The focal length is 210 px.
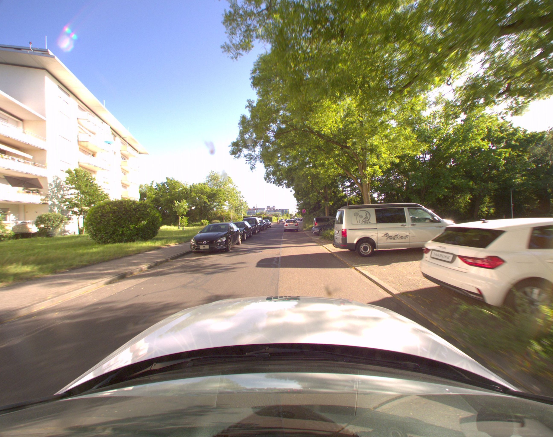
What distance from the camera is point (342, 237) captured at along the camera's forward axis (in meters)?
8.23

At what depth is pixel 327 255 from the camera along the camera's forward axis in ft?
28.3

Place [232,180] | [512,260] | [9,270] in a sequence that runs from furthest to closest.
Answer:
[232,180] > [9,270] > [512,260]

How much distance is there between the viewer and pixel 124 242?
12.2m

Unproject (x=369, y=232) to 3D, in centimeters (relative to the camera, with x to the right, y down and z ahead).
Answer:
(344, 56, 800)

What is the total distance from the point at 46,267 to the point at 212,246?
17.0 feet

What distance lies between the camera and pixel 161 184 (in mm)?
53370

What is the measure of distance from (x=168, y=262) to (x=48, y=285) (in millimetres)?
3440

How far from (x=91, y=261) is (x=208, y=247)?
4.11 m

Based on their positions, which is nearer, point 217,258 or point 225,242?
point 217,258

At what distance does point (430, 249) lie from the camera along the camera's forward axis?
4078mm

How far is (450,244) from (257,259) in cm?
582

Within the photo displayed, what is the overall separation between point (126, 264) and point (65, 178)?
21.9 m

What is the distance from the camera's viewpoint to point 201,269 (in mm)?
6529

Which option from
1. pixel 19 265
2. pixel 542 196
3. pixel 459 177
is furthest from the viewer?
pixel 542 196

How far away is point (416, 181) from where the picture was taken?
2267 cm

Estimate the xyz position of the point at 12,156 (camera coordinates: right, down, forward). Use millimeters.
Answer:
(-25731, -5710, 19852)

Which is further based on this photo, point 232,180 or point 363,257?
point 232,180

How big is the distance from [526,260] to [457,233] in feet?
2.92

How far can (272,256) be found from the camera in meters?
8.57

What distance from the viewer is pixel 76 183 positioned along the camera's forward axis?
22224 millimetres

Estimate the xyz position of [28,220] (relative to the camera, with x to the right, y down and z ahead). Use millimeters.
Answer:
(-25335, 338, 20820)

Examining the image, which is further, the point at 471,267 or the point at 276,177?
the point at 276,177
